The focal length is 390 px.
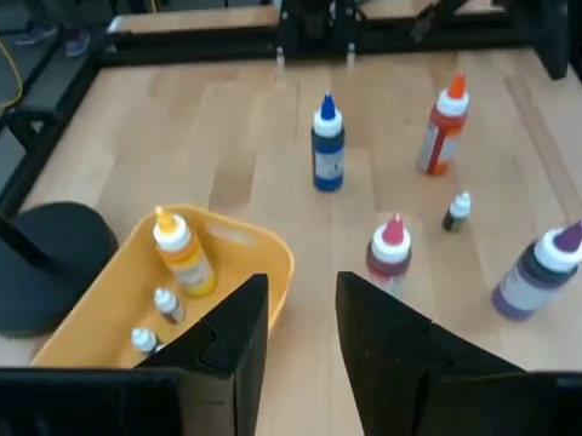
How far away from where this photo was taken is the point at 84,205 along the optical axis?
42.8cm

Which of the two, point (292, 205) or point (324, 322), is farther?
point (292, 205)

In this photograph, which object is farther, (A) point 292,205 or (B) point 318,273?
(A) point 292,205

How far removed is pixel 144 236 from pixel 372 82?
0.394 m

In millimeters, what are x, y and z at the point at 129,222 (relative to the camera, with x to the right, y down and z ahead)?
(-186, 5, 442)

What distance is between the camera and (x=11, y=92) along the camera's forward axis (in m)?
2.074

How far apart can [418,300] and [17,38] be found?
10.017 feet

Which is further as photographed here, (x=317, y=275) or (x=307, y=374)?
(x=317, y=275)

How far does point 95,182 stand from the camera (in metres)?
0.483

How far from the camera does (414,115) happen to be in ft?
1.700

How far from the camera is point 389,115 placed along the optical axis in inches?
20.54

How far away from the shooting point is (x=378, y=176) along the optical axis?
1.509 ft

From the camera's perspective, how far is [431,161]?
1.445 feet

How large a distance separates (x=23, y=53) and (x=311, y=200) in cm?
267.4

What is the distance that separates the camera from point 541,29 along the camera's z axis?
0.289 m

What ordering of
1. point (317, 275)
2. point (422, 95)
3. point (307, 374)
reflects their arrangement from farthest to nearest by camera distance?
1. point (422, 95)
2. point (317, 275)
3. point (307, 374)

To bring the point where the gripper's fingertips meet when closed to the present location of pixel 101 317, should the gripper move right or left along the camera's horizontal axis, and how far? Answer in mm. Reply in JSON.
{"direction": "left", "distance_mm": 161}

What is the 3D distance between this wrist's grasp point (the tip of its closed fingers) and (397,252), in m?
0.193

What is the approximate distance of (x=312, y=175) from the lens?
0.468 metres

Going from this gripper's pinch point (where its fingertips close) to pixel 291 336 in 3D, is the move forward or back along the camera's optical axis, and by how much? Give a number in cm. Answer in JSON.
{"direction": "forward", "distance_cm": 24.2}

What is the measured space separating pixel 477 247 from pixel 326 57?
37.6 centimetres

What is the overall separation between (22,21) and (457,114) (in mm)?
3181

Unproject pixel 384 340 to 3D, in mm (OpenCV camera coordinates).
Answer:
(17, 23, 72)

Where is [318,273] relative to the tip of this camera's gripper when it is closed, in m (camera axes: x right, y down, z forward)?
(0.022, 0.034, 0.279)

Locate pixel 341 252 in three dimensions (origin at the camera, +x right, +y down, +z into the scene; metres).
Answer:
(0.050, 0.035, 0.401)

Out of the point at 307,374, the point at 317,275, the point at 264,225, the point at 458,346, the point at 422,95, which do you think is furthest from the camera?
the point at 422,95

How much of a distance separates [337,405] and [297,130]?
33.5 cm
